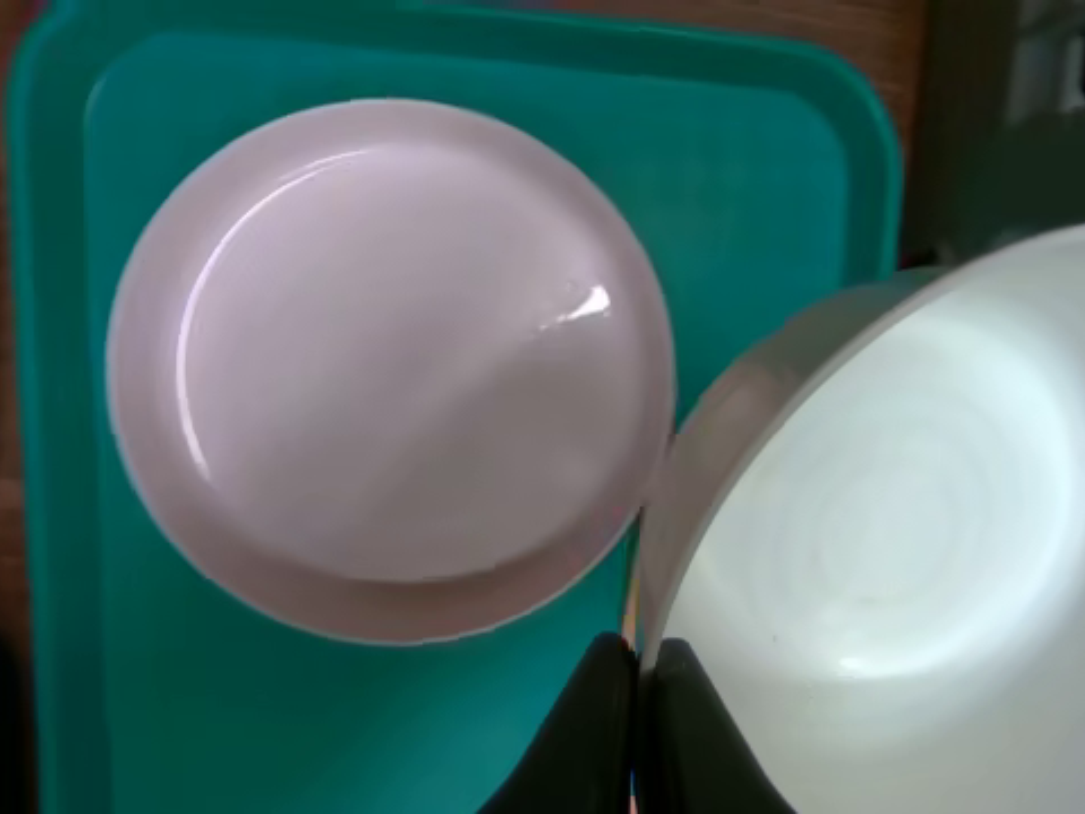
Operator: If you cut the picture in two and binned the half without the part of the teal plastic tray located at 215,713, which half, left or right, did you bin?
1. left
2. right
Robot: 2
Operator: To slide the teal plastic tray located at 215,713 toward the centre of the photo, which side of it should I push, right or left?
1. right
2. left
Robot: 2
